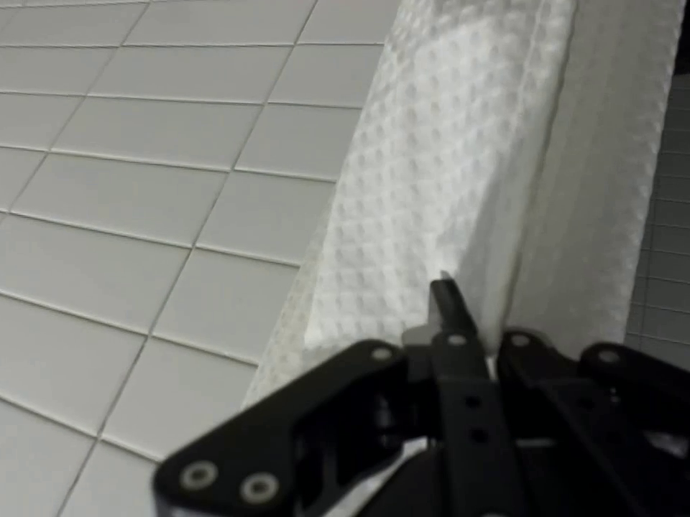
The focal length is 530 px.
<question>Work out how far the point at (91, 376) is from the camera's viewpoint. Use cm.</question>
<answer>40 cm</answer>
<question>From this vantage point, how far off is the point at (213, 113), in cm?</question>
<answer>49 cm</answer>
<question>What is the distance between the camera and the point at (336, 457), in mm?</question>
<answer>110 mm</answer>
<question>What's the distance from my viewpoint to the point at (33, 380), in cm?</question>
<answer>41 cm</answer>
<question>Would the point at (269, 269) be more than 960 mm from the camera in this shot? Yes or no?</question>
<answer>no</answer>
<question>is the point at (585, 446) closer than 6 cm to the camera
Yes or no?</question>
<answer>no</answer>
